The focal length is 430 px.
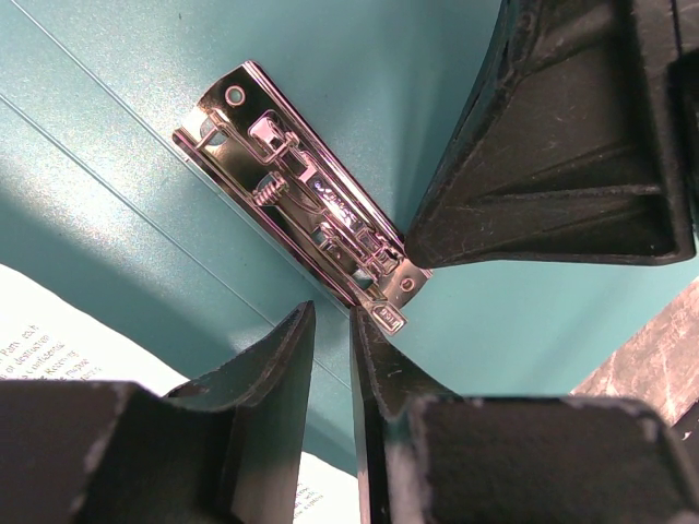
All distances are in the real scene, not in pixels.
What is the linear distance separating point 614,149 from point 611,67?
0.021 metres

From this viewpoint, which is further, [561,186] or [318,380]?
[318,380]

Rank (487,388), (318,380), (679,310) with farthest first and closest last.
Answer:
(679,310) → (487,388) → (318,380)

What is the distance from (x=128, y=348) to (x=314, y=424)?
0.253ft

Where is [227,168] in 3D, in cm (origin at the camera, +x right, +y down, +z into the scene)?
(-3.7, -3.0, 13.2)

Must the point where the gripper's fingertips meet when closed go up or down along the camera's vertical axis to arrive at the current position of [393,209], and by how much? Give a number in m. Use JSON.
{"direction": "up", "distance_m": 0.037}

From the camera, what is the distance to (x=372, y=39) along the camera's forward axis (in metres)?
0.131

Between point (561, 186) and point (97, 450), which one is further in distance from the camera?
point (561, 186)

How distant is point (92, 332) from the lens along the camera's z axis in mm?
136

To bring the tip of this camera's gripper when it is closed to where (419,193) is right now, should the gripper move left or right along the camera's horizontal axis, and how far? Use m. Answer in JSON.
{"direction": "right", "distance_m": 0.032}

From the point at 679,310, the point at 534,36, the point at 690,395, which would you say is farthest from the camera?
the point at 690,395

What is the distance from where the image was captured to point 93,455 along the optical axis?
34mm

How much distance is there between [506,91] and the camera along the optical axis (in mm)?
90

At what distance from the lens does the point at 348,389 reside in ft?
0.567

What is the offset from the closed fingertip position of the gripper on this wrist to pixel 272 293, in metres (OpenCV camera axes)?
(-0.021, -0.008, 0.001)

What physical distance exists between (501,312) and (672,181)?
99 mm

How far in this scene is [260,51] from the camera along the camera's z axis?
124mm

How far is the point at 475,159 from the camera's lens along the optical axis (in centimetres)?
11.1

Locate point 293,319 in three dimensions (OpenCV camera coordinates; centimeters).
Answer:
(-1.8, 1.8, 14.1)

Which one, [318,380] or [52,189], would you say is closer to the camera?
[52,189]

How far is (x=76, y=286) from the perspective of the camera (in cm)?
13.2

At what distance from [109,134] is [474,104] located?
4.06 inches

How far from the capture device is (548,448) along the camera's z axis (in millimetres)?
31

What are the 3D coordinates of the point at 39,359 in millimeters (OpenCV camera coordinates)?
(-98, 30, 134)

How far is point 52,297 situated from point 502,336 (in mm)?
169

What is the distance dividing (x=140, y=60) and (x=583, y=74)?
0.111 m

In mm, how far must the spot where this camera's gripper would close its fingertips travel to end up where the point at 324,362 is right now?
26
